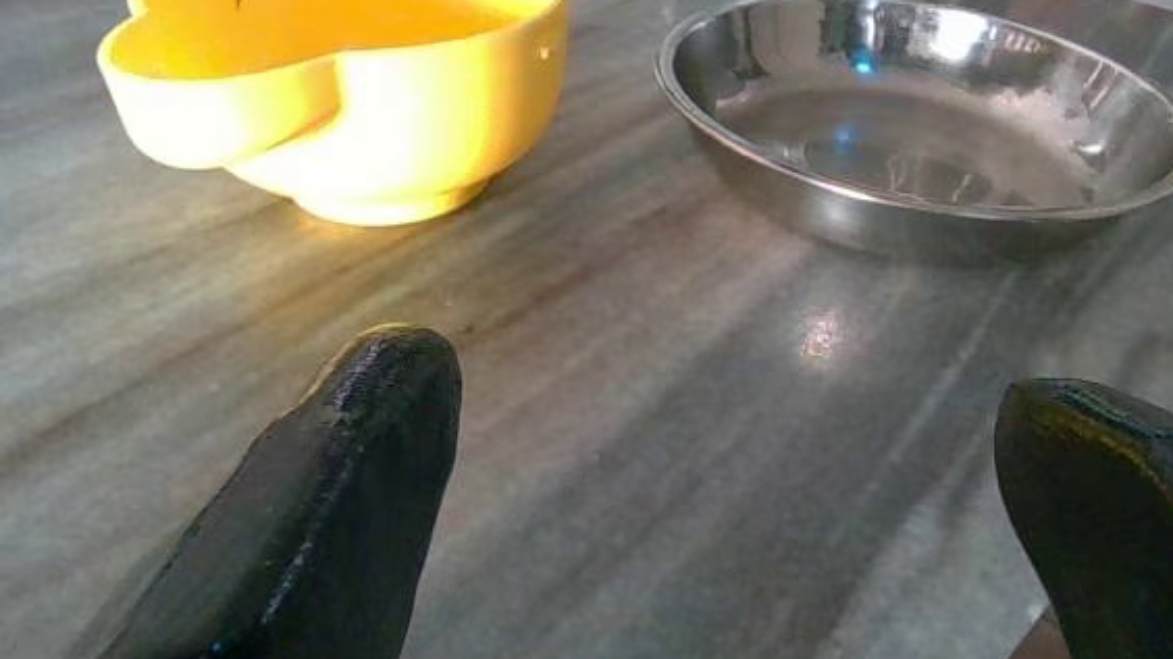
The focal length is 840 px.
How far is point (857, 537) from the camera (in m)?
0.15
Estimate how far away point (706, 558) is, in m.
0.14
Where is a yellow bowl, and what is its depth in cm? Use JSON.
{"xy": [362, 69], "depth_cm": 18.6}
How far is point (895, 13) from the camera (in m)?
0.30
